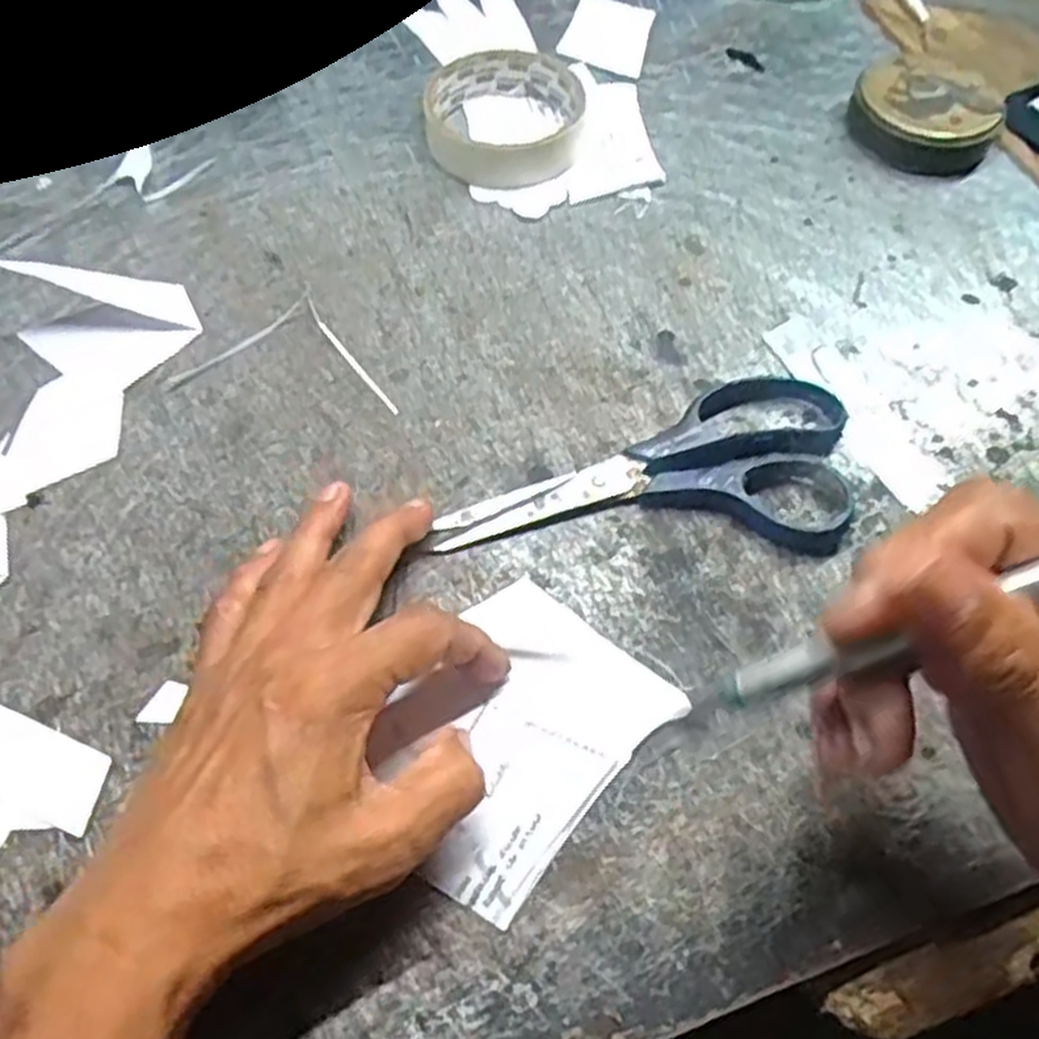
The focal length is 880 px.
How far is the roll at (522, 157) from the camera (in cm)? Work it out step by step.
Edge pixels: (423, 117), (584, 117)
Real size ≈ 8.4 cm
Apparent size = 584 - 423 = 161 px
Distance = focal length × real size / apparent size = 880 × 8.4 / 161 = 45.9 cm
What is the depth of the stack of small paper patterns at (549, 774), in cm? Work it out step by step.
Edge pixels: (614, 644), (421, 875)
Real size ≈ 10.3 cm
Apparent size = √((614 - 421)² + (875 - 644)²) = 301 px
Distance = focal length × real size / apparent size = 880 × 10.3 / 301 = 30.1 cm
